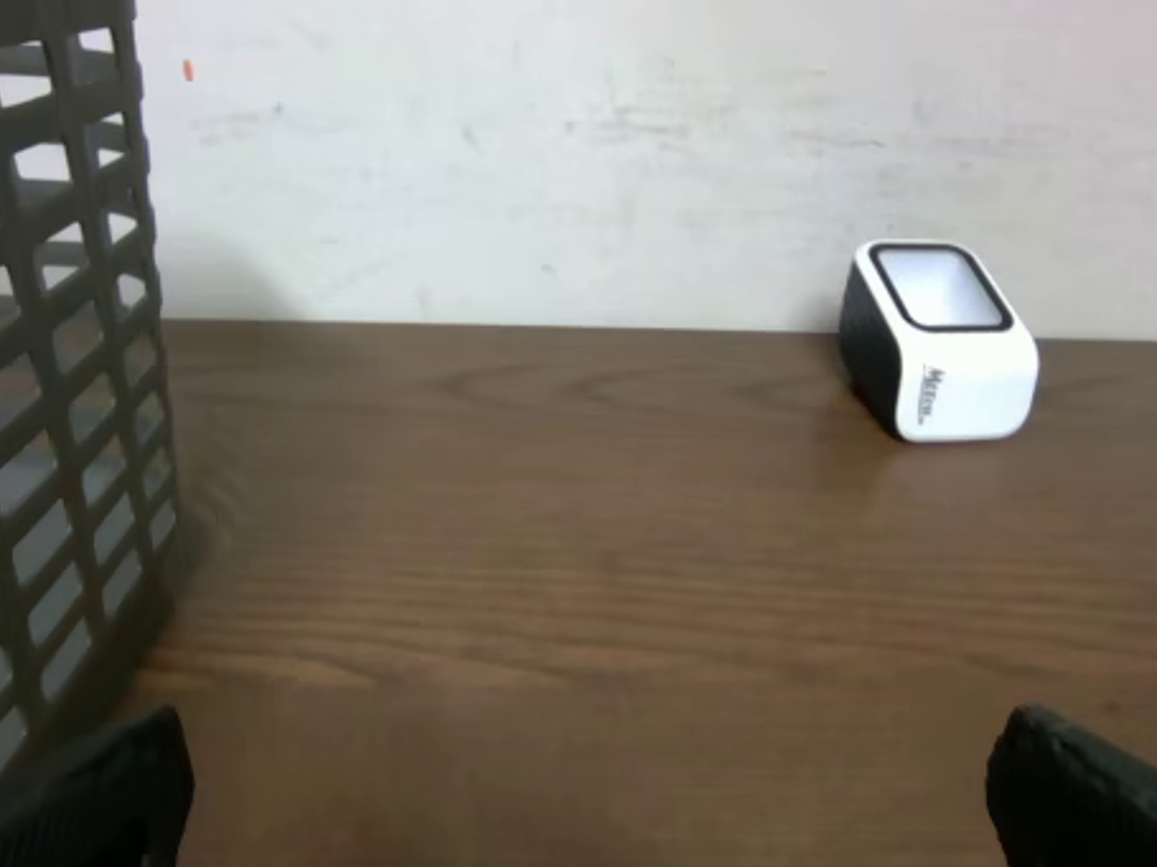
1. Can you estimate how wide the small white box actually is? Roughly is fine.
114 mm wide.
2. camera to the small white box distance pls
Roughly is fine.
It's 461 mm away.
